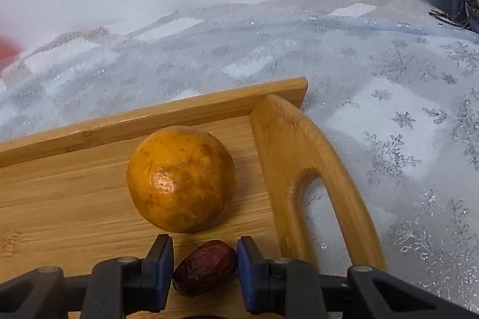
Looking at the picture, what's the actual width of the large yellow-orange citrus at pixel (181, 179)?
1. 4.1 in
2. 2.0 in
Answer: 2. 2.0 in
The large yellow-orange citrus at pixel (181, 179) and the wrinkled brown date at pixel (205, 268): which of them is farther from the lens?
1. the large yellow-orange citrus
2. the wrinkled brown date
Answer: 1. the large yellow-orange citrus
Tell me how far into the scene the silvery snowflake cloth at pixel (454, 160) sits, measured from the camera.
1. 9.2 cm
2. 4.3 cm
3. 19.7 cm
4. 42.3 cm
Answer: 3. 19.7 cm
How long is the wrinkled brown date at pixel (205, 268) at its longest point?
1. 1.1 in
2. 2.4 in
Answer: 1. 1.1 in
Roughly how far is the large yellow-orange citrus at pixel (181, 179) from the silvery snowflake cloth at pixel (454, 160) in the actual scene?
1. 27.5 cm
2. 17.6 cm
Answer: 2. 17.6 cm
